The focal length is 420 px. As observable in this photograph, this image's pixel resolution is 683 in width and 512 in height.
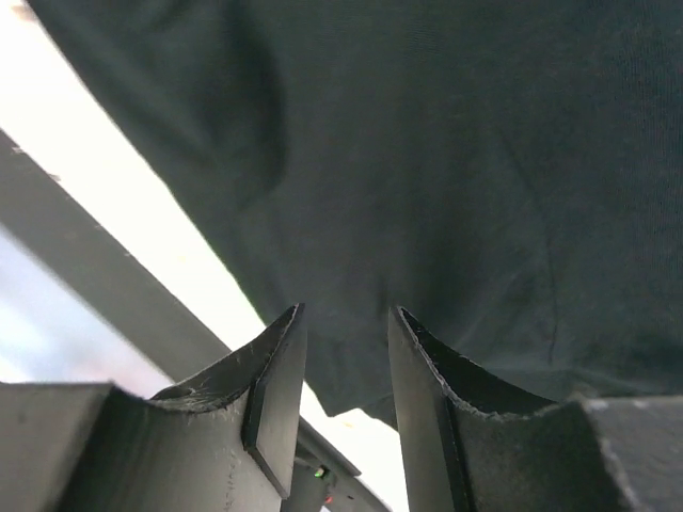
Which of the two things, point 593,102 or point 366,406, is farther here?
point 366,406

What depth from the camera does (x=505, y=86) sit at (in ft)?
0.444

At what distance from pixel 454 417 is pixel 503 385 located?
26 mm

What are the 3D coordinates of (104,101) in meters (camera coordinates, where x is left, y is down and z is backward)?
(0.121, -0.079, -0.204)

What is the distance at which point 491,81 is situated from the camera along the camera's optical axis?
0.446 ft

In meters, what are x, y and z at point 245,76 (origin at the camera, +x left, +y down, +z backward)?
(0.042, -0.074, -0.167)

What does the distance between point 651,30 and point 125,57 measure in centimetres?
19.1

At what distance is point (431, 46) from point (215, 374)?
119 millimetres

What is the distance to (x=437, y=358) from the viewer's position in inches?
3.78

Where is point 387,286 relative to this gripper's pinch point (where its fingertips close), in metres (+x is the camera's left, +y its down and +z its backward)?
(-0.020, -0.006, -0.061)

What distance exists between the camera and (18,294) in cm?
40.2

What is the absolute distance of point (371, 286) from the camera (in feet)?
0.707

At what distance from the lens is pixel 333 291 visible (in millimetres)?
227

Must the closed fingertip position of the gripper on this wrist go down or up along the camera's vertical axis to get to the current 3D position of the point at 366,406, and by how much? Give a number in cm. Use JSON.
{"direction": "down", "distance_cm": 8.3}

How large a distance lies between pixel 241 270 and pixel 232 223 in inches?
1.30

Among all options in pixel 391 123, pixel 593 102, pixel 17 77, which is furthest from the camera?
pixel 17 77

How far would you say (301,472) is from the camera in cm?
35.3

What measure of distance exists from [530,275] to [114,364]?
0.412 m

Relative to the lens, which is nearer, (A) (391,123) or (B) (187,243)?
(A) (391,123)

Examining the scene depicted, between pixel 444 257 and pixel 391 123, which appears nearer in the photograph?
pixel 391 123

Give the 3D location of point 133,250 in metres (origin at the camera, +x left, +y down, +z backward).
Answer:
(0.150, -0.009, -0.289)

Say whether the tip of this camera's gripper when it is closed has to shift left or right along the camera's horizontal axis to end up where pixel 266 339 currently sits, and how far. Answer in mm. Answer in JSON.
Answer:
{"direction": "left", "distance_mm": 20}

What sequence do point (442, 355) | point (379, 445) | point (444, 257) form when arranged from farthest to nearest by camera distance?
point (379, 445), point (444, 257), point (442, 355)

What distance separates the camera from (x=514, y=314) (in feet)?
0.618

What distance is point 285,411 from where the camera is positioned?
10.5 cm

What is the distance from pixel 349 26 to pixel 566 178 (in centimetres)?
9.1

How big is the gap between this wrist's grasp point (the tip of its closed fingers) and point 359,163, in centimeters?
6.5
